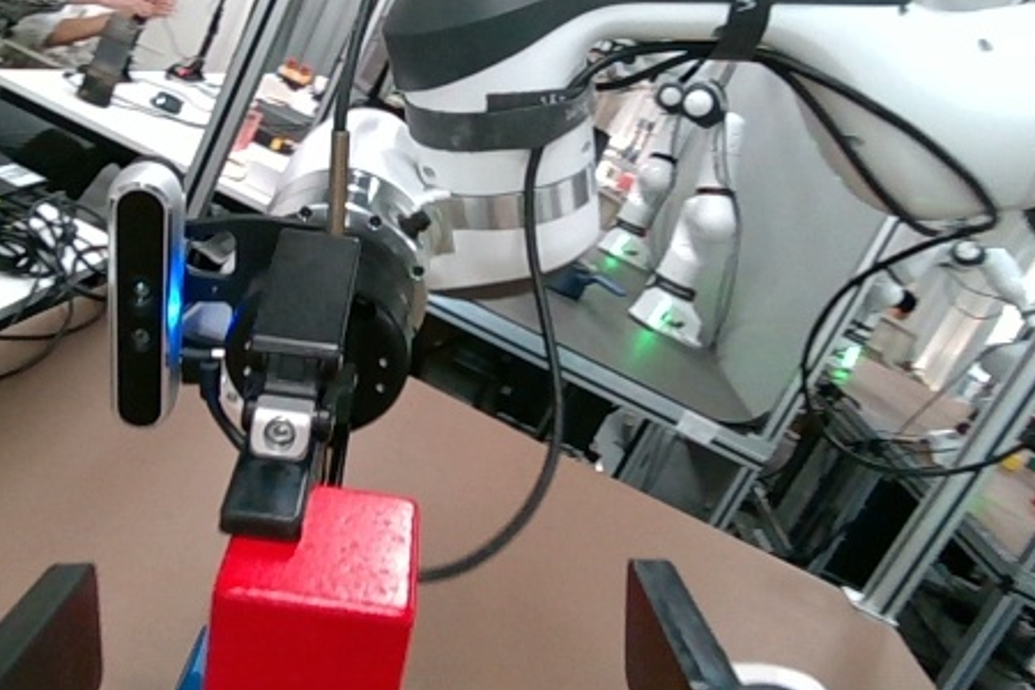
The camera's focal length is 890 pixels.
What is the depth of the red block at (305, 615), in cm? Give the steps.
True size ≈ 6.2 cm
Edge pixels: (211, 605), (410, 628)
Size in the image = √((410 − 211)² + (628 − 605)²) = 200 px
Distance = focal length × true size / size in the image = 890 × 6.2 / 200 = 27.6 cm
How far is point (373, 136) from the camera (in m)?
0.521
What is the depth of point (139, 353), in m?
0.372
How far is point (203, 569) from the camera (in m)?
0.748
